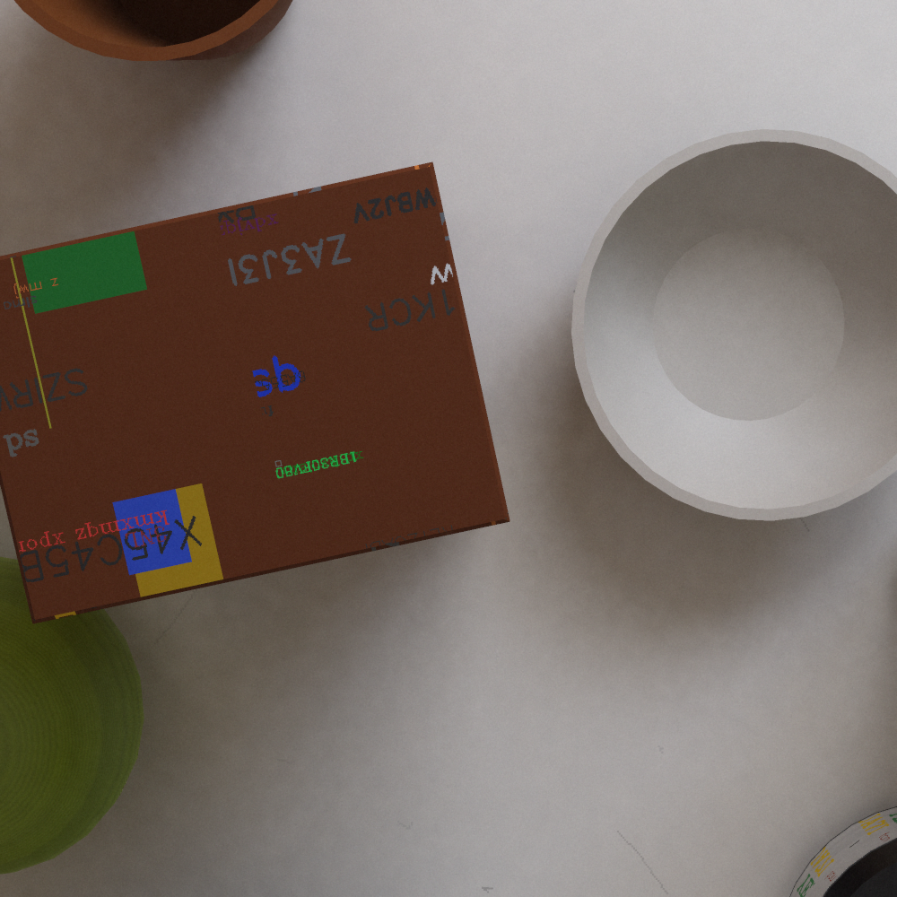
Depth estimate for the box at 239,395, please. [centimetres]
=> 37.1cm.
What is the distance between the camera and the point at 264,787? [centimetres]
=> 55.2cm.
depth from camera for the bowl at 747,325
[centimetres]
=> 53.8cm.
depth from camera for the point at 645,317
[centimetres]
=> 53.6cm.
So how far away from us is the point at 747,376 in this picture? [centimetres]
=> 53.9cm.
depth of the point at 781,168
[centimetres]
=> 51.9cm.
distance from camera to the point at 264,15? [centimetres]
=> 44.4cm.
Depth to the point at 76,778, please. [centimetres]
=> 48.7cm.
